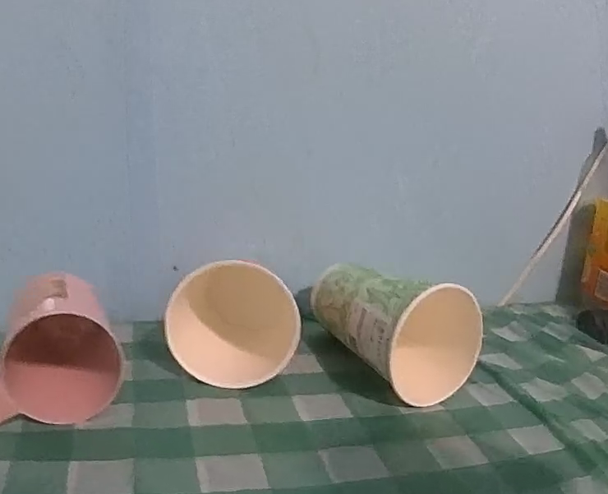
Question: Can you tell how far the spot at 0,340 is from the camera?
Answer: 0.353 m.

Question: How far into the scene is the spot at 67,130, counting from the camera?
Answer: 0.358 m.

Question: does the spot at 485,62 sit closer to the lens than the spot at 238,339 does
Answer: No.

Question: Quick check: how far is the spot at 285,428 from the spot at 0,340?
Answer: 0.249 m.

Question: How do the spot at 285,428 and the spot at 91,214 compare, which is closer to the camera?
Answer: The spot at 285,428.

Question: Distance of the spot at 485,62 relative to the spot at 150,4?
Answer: 0.324 m.

